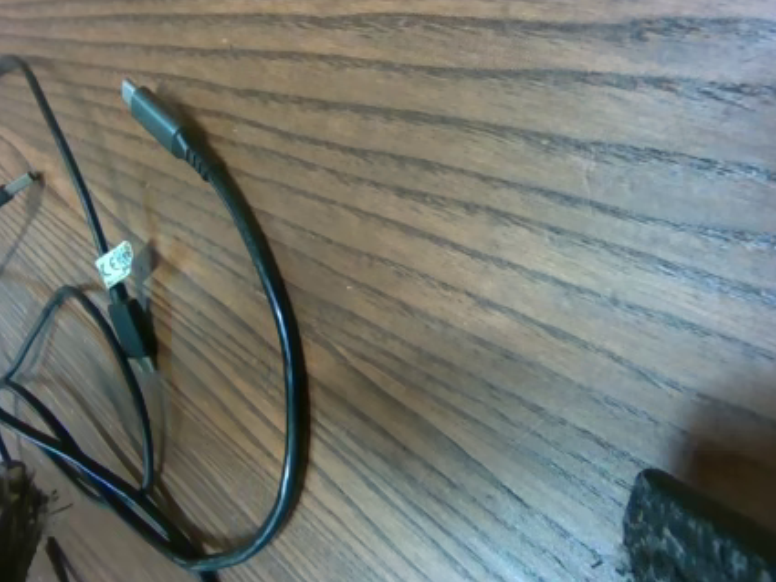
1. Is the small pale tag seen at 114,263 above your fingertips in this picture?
yes
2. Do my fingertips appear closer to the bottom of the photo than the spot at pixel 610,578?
no
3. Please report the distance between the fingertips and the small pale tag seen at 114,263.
139 mm
